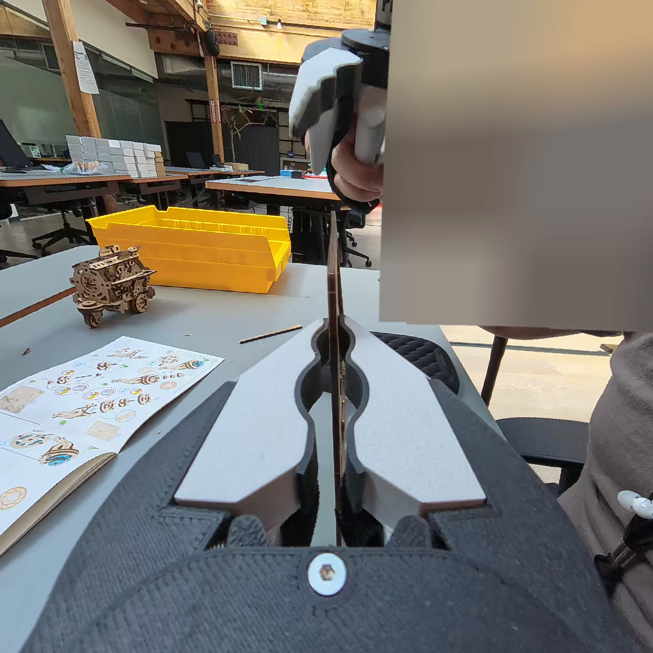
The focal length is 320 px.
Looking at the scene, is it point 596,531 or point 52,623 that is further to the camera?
point 596,531

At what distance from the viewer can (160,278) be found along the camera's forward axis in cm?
57.5

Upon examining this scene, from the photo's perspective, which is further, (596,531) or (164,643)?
(596,531)

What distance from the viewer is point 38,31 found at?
4835 mm

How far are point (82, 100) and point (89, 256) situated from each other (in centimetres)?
440.8

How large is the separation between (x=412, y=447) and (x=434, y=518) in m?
0.017

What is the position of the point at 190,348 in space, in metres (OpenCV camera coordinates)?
(-0.165, 0.028, 0.402)

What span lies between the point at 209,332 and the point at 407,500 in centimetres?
42.0

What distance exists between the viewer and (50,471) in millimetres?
216

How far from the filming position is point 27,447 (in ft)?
0.770

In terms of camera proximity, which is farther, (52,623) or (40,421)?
(40,421)

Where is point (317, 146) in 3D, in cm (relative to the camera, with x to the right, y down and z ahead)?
(-0.5, -11.4, 21.6)

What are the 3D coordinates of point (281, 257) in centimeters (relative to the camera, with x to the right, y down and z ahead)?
(-8.1, -12.5, 61.0)

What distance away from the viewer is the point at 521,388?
163.9cm

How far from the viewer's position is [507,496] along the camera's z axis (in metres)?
0.061

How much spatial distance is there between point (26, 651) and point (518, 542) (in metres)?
0.078

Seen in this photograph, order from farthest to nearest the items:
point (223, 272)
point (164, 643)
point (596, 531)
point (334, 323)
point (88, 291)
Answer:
point (223, 272), point (88, 291), point (596, 531), point (334, 323), point (164, 643)

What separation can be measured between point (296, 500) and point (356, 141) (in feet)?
0.850

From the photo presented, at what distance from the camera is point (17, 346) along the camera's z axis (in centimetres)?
37.9

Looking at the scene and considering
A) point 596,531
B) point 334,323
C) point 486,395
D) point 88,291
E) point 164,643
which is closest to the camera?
point 164,643

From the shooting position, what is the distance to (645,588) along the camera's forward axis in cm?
19.7

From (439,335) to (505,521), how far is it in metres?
0.446

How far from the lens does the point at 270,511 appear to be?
0.067 metres
